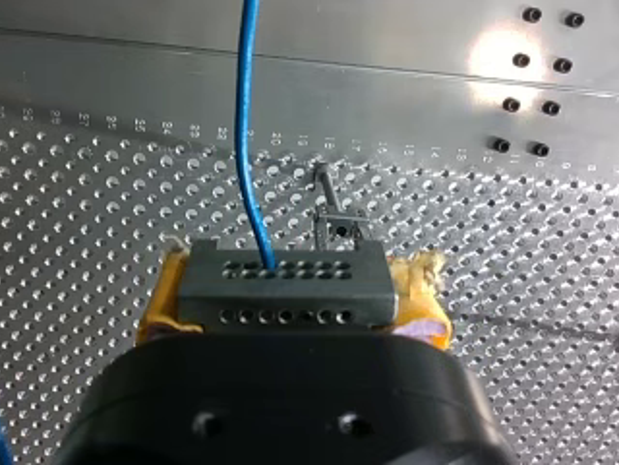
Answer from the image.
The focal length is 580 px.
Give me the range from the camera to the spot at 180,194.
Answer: Approximately 44 cm.
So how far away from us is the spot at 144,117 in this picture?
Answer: Approximately 42 cm.
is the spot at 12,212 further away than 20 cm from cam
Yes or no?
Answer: Yes.
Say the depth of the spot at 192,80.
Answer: Approximately 41 cm.
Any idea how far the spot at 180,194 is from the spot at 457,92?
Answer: Approximately 22 cm.
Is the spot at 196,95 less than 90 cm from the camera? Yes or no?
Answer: Yes.
